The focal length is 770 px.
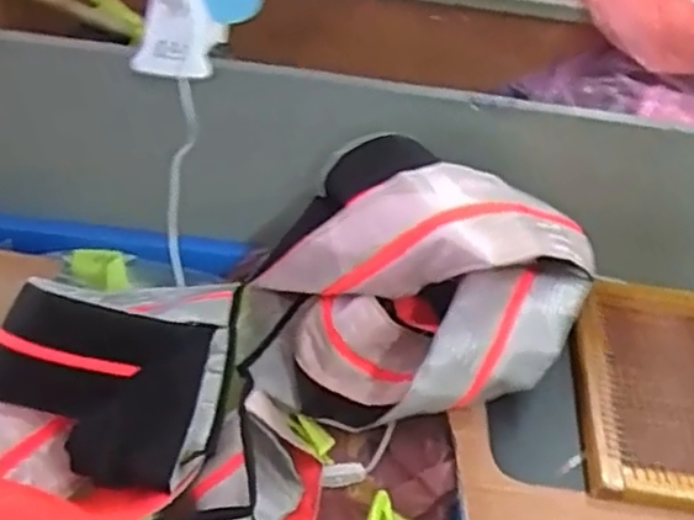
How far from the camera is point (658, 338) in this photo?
0.91 meters

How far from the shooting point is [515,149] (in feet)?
2.89

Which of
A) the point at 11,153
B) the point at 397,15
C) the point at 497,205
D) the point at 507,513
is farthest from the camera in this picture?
the point at 397,15

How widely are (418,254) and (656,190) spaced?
31.5 cm

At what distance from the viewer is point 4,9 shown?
1077mm

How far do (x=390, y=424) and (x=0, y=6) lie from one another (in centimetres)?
75.8

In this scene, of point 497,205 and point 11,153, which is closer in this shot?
point 497,205

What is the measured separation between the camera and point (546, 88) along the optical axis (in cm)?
107.7

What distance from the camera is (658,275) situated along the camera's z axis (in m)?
0.98

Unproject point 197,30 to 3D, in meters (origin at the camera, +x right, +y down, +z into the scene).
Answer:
(-0.163, -0.253, 0.880)

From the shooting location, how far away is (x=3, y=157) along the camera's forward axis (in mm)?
996

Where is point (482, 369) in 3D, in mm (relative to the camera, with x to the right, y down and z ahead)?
(143, 115, 801)

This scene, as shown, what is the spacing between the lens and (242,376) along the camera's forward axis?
916 mm

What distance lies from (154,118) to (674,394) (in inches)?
26.38

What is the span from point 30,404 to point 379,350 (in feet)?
1.19

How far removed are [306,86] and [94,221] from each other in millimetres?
361

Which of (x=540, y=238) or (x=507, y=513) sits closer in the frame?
(x=507, y=513)

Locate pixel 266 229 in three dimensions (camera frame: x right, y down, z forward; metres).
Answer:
(-0.098, -0.037, 0.978)

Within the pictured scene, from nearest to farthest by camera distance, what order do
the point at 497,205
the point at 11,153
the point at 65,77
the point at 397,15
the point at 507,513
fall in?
the point at 507,513
the point at 497,205
the point at 65,77
the point at 11,153
the point at 397,15

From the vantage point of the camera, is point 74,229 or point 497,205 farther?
point 74,229

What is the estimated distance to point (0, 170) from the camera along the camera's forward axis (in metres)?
1.01

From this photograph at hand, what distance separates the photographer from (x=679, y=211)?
907mm

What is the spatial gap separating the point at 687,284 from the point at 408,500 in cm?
47.8
